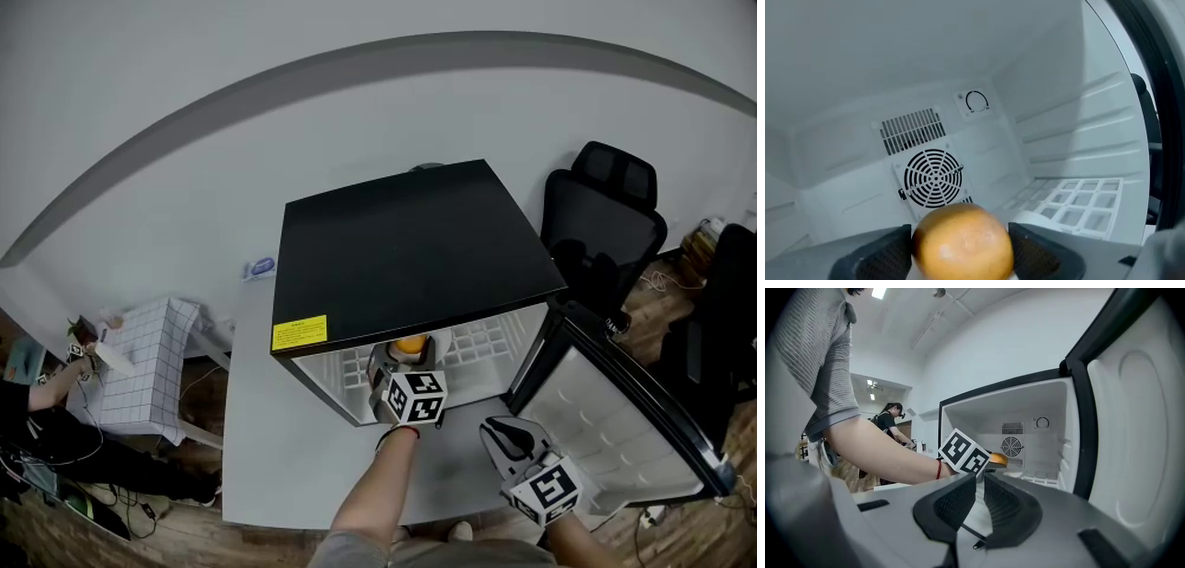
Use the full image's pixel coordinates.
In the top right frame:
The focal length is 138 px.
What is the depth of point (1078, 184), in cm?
16.3
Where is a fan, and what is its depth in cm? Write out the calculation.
Position in the image: (932, 177)
Edges: (903, 178), (962, 178)
Apparent size = 962 − 903 = 59 px
Physical size ≈ 8.3 cm
Depth = focal length × physical size ÷ apparent size = 138 × 8.3 ÷ 59 = 19.4 cm
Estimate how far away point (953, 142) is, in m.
0.21
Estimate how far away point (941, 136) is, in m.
0.20
